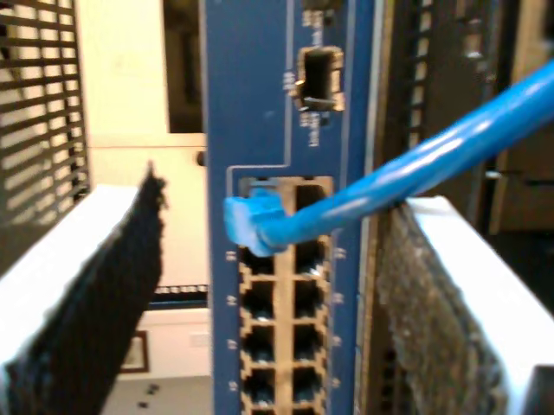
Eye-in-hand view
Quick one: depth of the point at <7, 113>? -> 36.4 centimeters
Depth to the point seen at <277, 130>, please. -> 14.4 centimeters
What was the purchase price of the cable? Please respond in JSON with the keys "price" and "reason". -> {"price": null, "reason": "The price of the cable cannot be determined from the photo."}
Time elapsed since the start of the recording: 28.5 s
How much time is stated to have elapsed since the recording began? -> 28.5 seconds
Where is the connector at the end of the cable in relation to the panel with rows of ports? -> The connector is at the upper part of the two columns of ports, in front of the panel.
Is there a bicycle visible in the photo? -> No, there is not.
